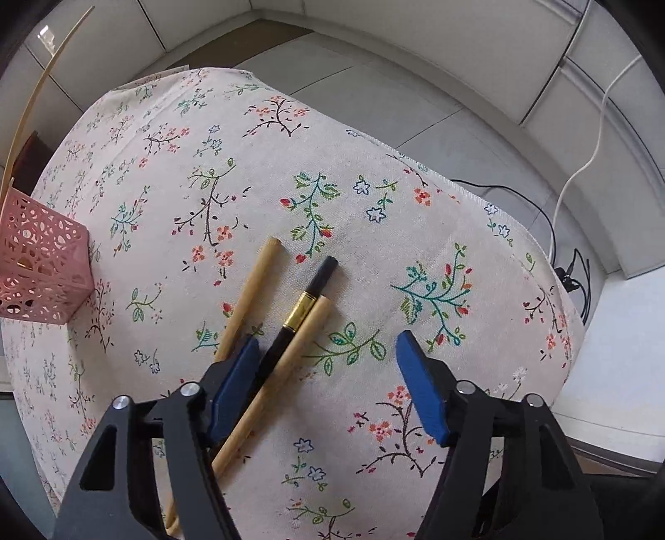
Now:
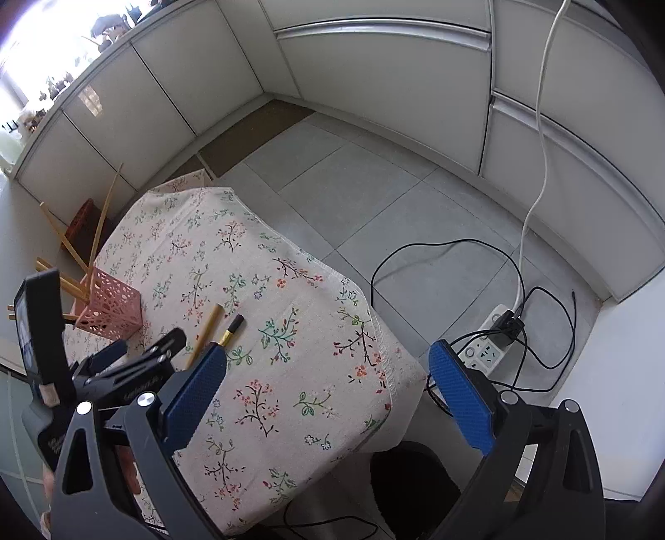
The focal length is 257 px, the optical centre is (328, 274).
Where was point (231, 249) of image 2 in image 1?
[286, 132]
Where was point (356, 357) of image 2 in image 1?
[546, 323]
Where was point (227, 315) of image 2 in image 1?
[303, 256]
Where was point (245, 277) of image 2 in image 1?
[334, 179]
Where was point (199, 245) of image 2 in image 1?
[208, 132]
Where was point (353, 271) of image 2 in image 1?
hidden
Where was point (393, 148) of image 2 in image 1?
[414, 78]
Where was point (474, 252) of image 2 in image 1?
[508, 200]
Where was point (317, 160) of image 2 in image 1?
[323, 75]
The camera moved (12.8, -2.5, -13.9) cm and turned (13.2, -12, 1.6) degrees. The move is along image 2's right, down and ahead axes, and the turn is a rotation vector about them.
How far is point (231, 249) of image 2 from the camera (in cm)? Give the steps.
Match in image 1: (286, 132)
Lens distortion: too large to triangulate
Depth ≈ 31.0 cm
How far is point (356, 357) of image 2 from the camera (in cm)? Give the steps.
Match in image 1: (546, 323)
Lens distortion: too large to triangulate
Depth ≈ 21.2 cm
